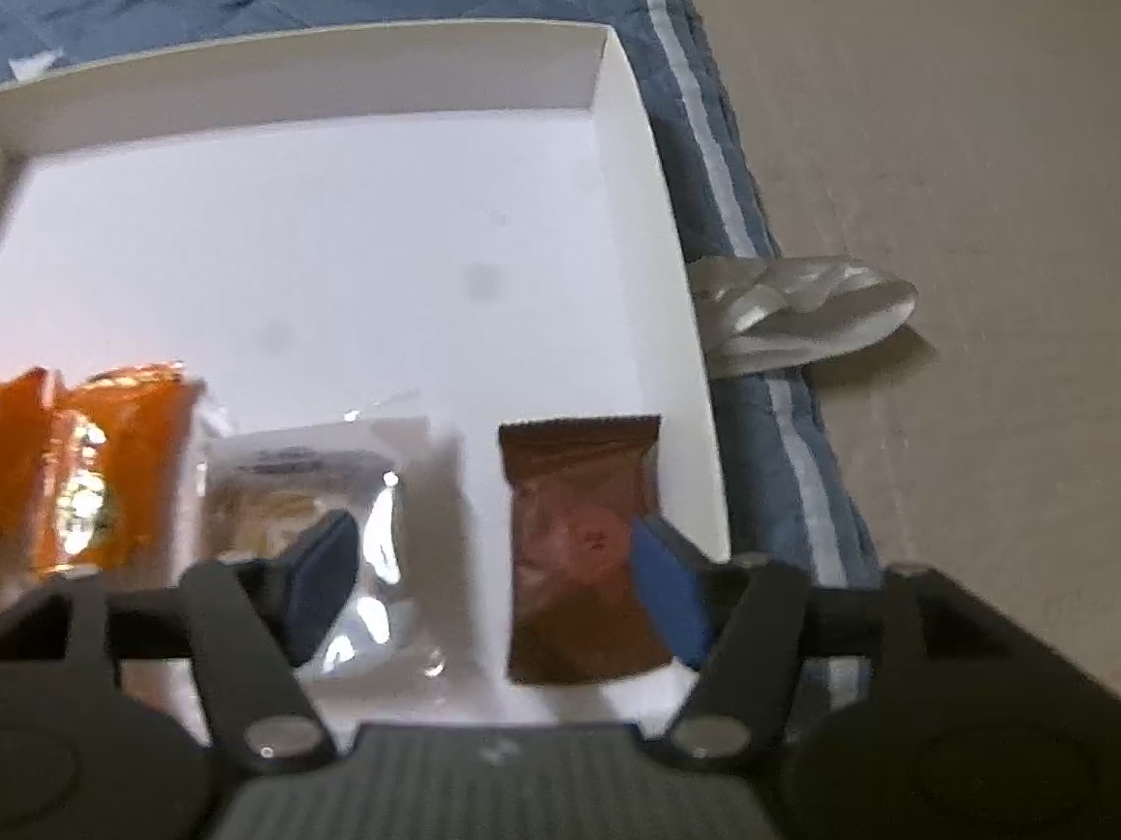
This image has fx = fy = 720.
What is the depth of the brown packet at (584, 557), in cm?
24.5
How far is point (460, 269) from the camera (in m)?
0.288
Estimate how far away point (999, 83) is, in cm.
38.5
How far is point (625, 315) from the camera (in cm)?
28.2
